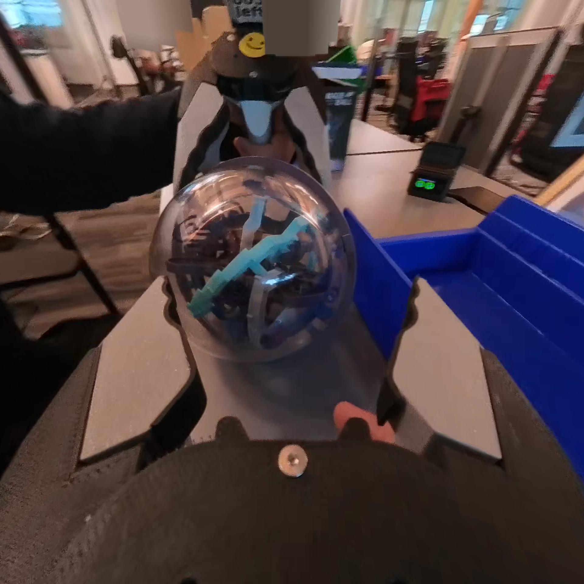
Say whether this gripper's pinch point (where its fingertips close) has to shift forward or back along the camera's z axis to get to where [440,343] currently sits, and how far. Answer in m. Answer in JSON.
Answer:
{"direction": "back", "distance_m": 0.069}

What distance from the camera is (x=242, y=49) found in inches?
8.11

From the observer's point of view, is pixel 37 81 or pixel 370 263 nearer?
pixel 370 263

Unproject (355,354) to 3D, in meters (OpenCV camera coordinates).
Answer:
(0.064, 0.063, 0.247)

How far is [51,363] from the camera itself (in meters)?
0.36

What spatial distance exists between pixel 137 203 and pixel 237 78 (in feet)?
7.60

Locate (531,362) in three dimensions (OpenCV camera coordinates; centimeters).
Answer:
(23.8, 7.0, 24.4)

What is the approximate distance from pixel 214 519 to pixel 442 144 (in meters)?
0.64

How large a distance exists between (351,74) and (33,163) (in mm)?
541

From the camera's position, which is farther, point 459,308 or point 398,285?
point 459,308

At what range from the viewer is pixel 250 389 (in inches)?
8.57

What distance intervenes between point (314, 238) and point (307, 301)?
0.133ft

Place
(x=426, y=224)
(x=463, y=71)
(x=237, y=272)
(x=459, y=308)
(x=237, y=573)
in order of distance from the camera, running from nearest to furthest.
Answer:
(x=237, y=573), (x=237, y=272), (x=459, y=308), (x=426, y=224), (x=463, y=71)

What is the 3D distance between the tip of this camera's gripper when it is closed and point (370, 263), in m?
0.10

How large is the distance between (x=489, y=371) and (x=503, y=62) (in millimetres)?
933

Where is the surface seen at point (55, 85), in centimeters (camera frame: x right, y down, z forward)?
(-381.9, -333.7, 395.7)

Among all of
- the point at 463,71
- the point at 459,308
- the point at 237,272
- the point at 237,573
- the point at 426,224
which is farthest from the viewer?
the point at 463,71

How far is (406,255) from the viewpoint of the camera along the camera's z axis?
0.32 metres

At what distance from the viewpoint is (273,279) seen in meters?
0.15

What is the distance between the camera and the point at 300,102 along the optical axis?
0.20 m

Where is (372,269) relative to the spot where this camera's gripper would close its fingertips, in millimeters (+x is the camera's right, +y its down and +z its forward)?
(74, -7, 71)

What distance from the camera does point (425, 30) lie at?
4790mm

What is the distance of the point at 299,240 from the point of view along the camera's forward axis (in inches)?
6.00

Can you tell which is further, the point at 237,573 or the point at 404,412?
the point at 404,412

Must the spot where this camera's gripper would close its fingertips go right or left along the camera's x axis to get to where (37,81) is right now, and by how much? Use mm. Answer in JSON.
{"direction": "left", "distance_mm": 527}

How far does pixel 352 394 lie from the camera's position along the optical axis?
218 millimetres

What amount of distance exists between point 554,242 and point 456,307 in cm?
10.9
